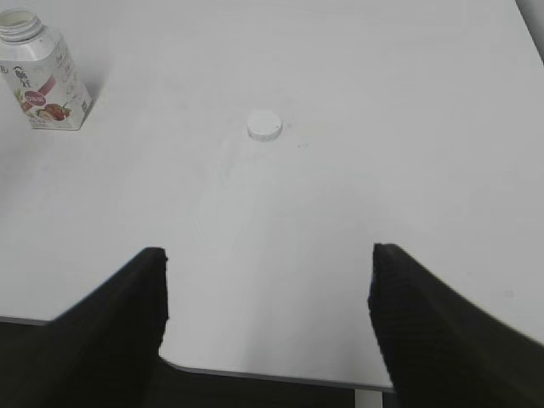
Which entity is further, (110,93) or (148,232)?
(110,93)

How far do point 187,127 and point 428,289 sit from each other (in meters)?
0.408

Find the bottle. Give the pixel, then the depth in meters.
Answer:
(42, 71), 0.405 meters

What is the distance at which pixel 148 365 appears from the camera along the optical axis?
10.5 cm

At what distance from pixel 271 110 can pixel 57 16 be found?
358 millimetres

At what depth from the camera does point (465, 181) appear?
0.418 m

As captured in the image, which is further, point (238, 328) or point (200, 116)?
point (200, 116)

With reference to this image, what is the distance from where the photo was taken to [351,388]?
1.047 ft

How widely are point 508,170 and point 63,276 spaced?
433mm

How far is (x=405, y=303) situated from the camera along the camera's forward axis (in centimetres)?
9.5

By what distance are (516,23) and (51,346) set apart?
2.208 feet

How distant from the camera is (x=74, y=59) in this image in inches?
21.26

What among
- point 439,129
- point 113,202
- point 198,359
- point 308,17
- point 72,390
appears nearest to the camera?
point 72,390

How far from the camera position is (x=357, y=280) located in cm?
35.6

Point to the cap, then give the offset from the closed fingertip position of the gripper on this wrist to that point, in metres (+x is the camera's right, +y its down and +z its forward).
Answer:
(264, 127), offset (-0.009, -0.092, 0.334)

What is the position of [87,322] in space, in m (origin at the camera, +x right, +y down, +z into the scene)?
(-0.036, 0.026, 0.080)

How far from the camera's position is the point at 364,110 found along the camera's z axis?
1.569 feet

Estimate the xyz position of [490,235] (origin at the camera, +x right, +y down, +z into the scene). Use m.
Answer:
(0.197, 0.042, 0.382)

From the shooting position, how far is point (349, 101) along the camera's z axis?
0.488 meters
